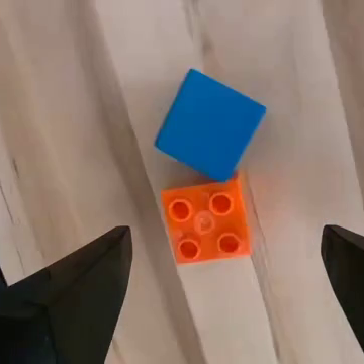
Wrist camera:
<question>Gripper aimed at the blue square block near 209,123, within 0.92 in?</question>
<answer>No</answer>
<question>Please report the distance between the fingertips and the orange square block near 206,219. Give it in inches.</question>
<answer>That's about 0.9 in.</answer>
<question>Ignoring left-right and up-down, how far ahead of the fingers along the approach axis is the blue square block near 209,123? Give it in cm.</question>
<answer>Around 2.2 cm to go.</answer>
